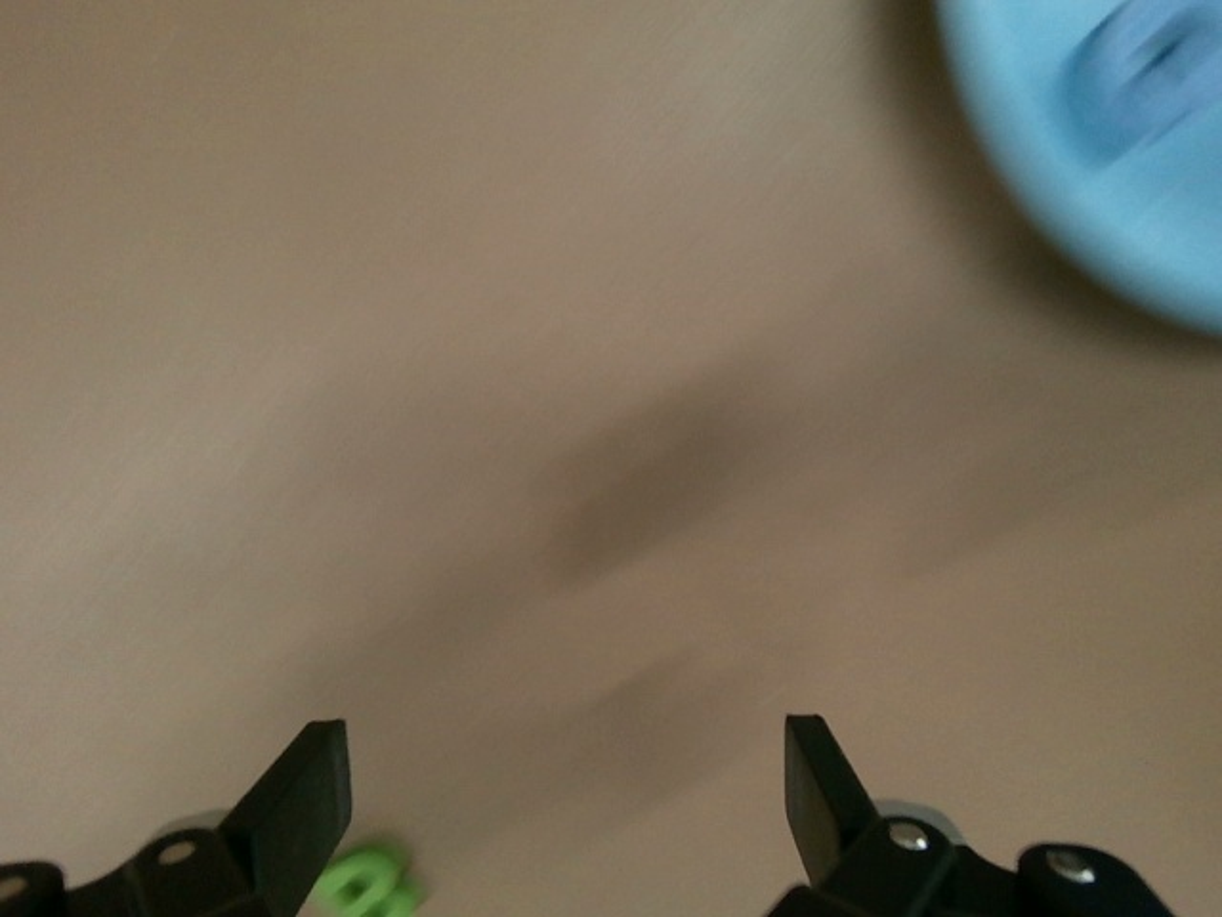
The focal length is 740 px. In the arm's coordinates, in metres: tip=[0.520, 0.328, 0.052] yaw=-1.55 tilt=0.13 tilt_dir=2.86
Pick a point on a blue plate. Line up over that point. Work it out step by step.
Blue plate: at (1127, 191)
Going straight down, the gripper lands at: (584, 617)
Offset right in the picture ≈ 0.132 m
Offset up in the picture ≈ 0.116 m
Picture right, in the arm's axes = (cos(yaw), sin(yaw)) = (cos(-1.55), sin(-1.55)) = (0.021, -1.000)
Picture up, in the arm's axes = (-sin(yaw), cos(yaw)) = (1.000, 0.021)
Move = offset right * picture right + offset up * picture up = 0.132 * (0.021, -1.000) + 0.116 * (1.000, 0.021) = (0.119, -0.130) m
Goal = tip + move = (0.520, 0.328) + (0.119, -0.130) = (0.639, 0.198) m
Length of the move = sqrt(0.119^2 + (-0.130)^2) = 0.176 m
Lined up already (within 0.02 m)? 0.176 >= 0.02, so no
